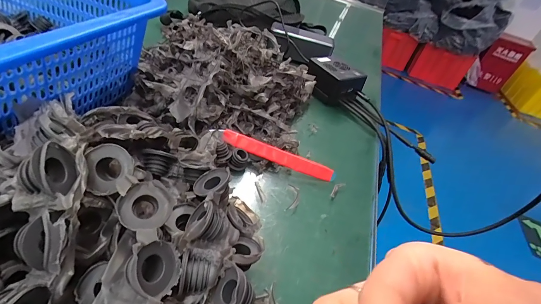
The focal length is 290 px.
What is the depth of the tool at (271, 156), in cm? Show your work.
Opposite edges: (209, 130), (332, 176)
Actual size parallel to the image plane ≈ 15.1 cm
Size in the image = √((332 - 209)² + (176 - 130)²) = 131 px
Depth = focal length · actual size / size in the image = 290 · 15.1 / 131 = 33.4 cm
